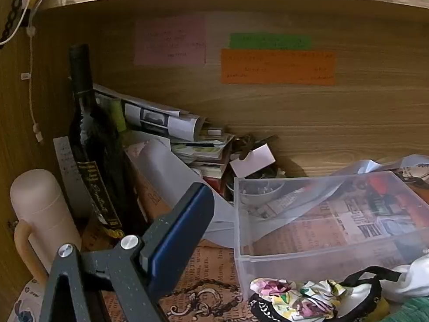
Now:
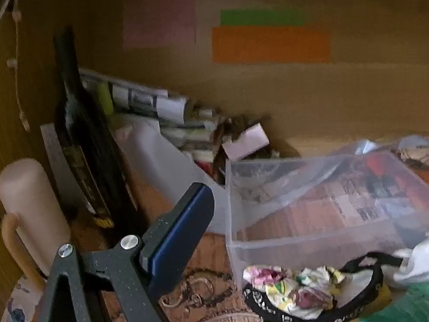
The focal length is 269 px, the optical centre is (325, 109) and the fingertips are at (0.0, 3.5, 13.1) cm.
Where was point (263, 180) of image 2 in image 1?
[269, 198]
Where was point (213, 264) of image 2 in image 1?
[220, 276]
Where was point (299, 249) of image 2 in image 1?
[303, 263]
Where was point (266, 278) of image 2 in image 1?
[272, 289]
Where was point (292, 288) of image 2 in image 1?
[296, 298]
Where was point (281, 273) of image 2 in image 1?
[286, 285]
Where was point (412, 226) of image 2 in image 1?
[412, 243]
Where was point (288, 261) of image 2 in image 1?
[292, 274]
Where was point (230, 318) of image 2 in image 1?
out of view
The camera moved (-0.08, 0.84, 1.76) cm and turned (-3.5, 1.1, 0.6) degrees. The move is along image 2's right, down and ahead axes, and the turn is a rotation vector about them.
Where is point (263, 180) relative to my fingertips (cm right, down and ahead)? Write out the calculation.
Match in image 1: (269, 198)
Lens distortion: small
Without the rotation = (269, 198) rotated by (3.5, -1.1, -0.6) degrees = (265, 181)
Parallax in x = 265 - 263 = 2 px, too small to triangulate
Estimated depth ≈ 36.7 cm
Right of the camera ≈ -8.9 cm
Down from the camera ≈ 10.2 cm
From the fingertips = (right, down, depth) - fingertips = (-8.9, 10.2, 36.7) - (0.0, 3.5, 13.1) = (-8.9, 6.7, 23.6) cm
Between the fingers? no
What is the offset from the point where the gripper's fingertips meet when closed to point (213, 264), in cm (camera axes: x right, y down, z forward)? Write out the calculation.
Match in image 1: (220, 276)
Lens distortion: too large to triangulate
Estimated depth ≈ 26.3 cm
Right of the camera ≈ -13.5 cm
Down from the camera ≈ 18.6 cm
From the fingertips = (right, down, depth) - fingertips = (-13.5, 18.6, 26.3) - (0.0, 3.5, 13.1) = (-13.5, 15.1, 13.2) cm
Between the fingers? no
